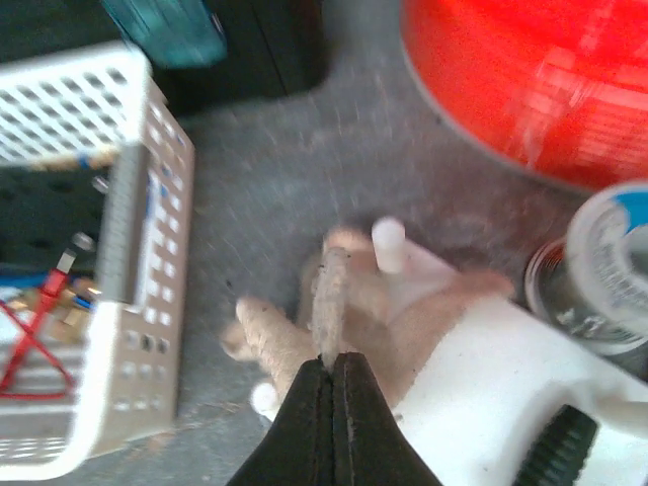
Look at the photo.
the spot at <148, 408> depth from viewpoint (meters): 0.195
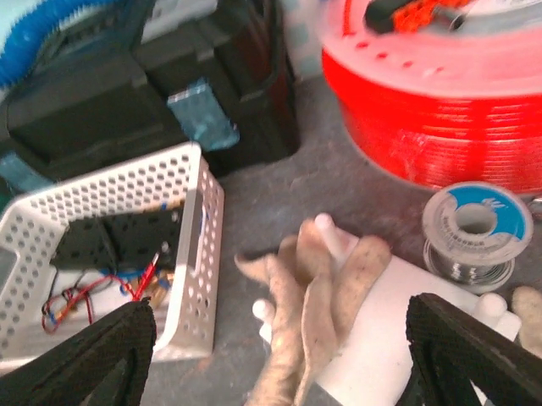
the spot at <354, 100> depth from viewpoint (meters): 0.285
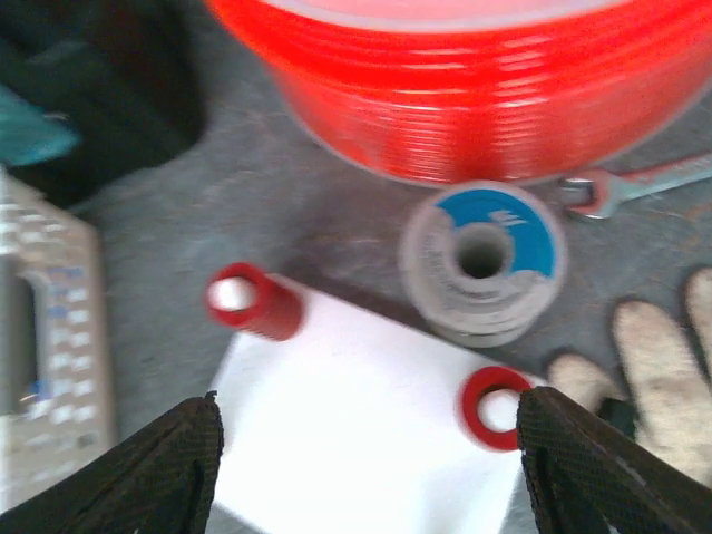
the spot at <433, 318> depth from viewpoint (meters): 0.175
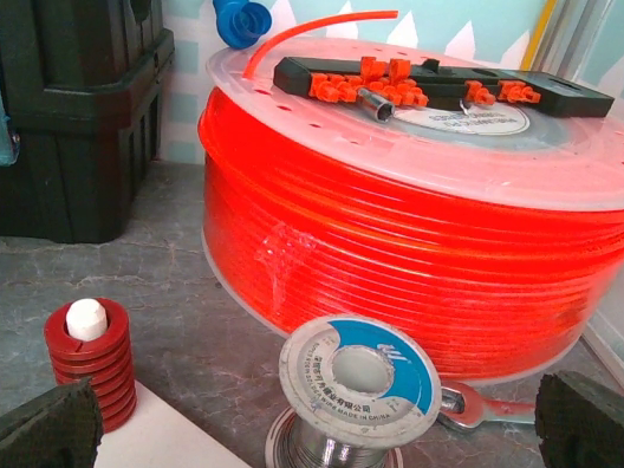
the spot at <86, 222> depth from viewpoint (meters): 0.303
